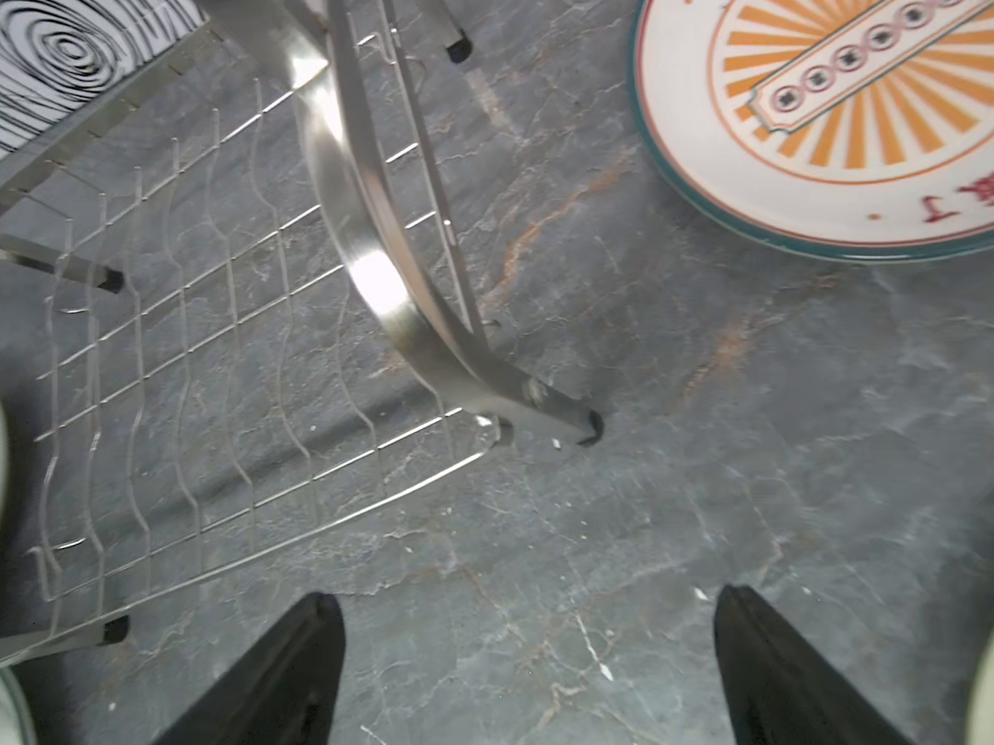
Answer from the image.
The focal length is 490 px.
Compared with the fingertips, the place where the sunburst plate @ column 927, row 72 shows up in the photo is higher.
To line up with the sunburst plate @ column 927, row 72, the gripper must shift right.
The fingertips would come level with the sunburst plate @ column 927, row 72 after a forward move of 0.159 meters.
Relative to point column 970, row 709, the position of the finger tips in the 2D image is higher.
